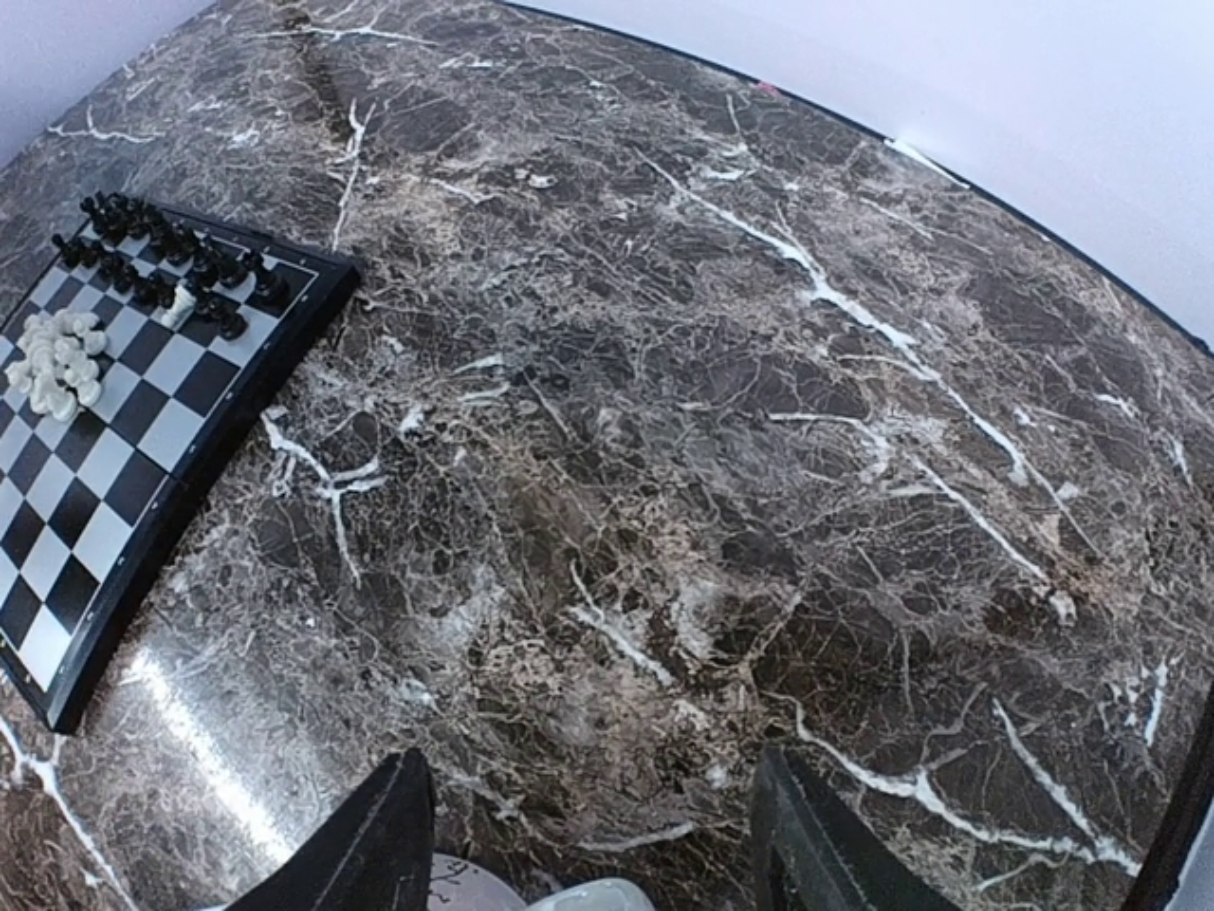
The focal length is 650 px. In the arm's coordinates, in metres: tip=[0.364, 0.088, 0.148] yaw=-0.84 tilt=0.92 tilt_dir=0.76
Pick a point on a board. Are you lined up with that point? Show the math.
Board: pixel (103, 488)
Going straight down, the gripper lands at: (611, 773)
Error right in the picture: about -0.253 m
Error up in the picture: about 0.112 m
Picture right, in the arm's axes = (cos(yaw), sin(yaw)) = (cos(-0.84), sin(-0.84)) = (0.667, -0.745)
Picture up, in the arm's axes = (-sin(yaw), cos(yaw)) = (0.745, 0.667)
Move = error right * picture right + error up * picture up = -0.253 * (0.667, -0.745) + 0.112 * (0.745, 0.667) = (-0.085, 0.263) m
Goal = tip + move = (0.364, 0.088) + (-0.085, 0.263) = (0.279, 0.351) m
Distance to move = sqrt((-0.085)^2 + 0.263^2) = 0.276 m
Lined up (within 0.02 m)? 0.276 >= 0.02, so no
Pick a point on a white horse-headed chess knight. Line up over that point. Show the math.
White horse-headed chess knight: pixel (57, 374)
Going straight down, the gripper lands at: (611, 773)
Error right in the picture: about -0.309 m
Error up in the picture: about 0.176 m
Picture right, in the arm's axes = (cos(yaw), sin(yaw)) = (cos(-0.84), sin(-0.84)) = (0.667, -0.745)
Picture up, in the arm's axes = (-sin(yaw), cos(yaw)) = (0.745, 0.667)
Move = error right * picture right + error up * picture up = -0.309 * (0.667, -0.745) + 0.176 * (0.745, 0.667) = (-0.075, 0.348) m
Goal = tip + move = (0.364, 0.088) + (-0.075, 0.348) = (0.289, 0.436) m
Distance to move = sqrt((-0.075)^2 + 0.348^2) = 0.356 m
Already lined up (within 0.02 m)? 0.356 >= 0.02, so no
